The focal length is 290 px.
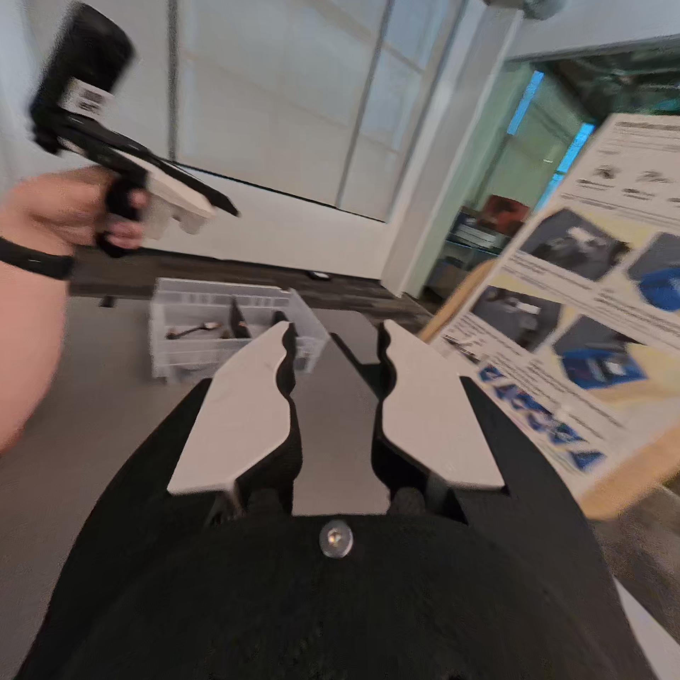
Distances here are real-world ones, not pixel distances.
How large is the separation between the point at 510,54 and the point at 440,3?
0.769 meters

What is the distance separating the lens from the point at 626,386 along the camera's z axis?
33.0cm

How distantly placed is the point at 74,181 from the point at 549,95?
17.144ft

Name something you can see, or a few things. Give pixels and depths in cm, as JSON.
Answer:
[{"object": "bin", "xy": [191, 346], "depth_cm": 43.3}]

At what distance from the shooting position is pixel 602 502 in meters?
0.319

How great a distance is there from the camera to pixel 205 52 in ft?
6.674

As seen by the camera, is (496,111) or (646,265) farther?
(496,111)

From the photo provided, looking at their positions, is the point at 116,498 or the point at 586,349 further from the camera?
the point at 586,349

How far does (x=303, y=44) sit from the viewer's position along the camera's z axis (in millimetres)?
2255

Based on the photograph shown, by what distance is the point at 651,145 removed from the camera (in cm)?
36.2

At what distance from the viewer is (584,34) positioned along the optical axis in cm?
213.4

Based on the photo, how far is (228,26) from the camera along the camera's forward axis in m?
2.016

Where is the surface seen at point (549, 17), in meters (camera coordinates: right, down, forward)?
(1.697, -2.617, 2.316)

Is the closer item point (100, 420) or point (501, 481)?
point (501, 481)

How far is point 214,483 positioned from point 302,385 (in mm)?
516

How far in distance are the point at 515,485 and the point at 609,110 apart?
5.618 meters

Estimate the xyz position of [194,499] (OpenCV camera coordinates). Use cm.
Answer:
(-3.1, 3.4, 6.0)

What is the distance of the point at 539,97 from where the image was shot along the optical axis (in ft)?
11.510
